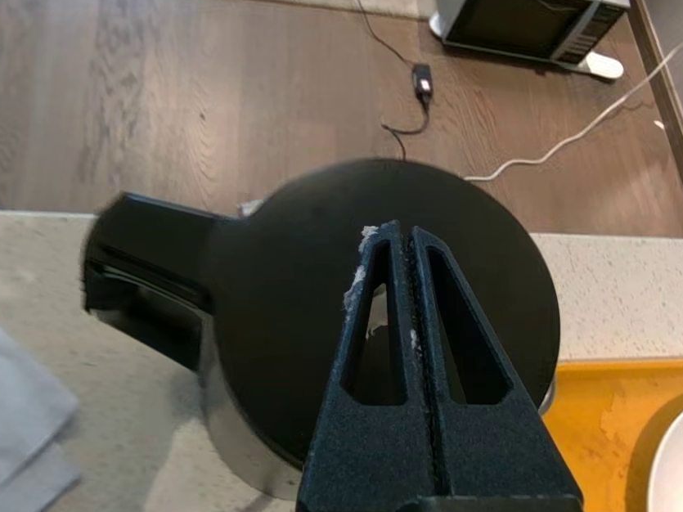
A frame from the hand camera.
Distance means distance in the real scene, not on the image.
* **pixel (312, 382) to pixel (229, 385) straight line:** 2.7 centimetres.
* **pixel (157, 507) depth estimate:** 32.1 centimetres.
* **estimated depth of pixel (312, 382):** 17.7 centimetres.
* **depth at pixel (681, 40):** 167.9 centimetres.
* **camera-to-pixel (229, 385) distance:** 17.3 centimetres.
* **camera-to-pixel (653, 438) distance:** 39.6 centimetres.
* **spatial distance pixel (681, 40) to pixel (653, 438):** 176.1 centimetres.
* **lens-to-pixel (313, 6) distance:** 164.5 centimetres.
